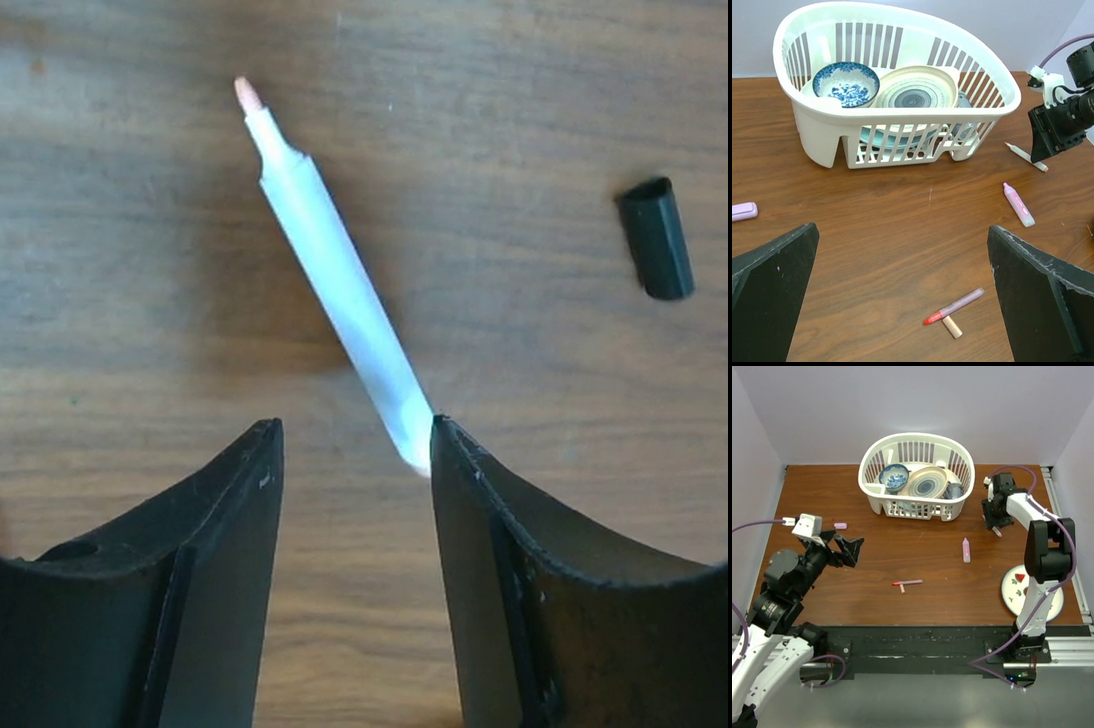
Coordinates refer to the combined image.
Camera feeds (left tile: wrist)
Q: distance between the white pen seen at (334, 265) and the black cap seen at (657, 239)?
A: 0.02m B: 0.08m C: 0.05m D: 0.03m
Answer: B
